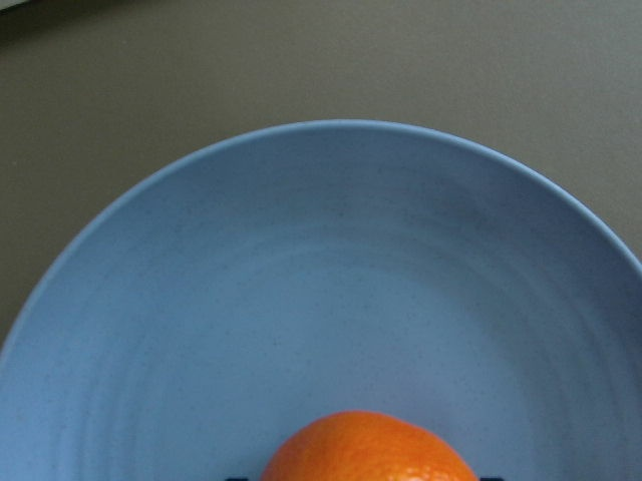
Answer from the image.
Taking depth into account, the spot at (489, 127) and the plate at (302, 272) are 3.6 inches apart.
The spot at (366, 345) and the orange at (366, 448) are 1.8 inches apart.
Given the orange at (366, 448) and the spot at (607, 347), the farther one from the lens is the spot at (607, 347).
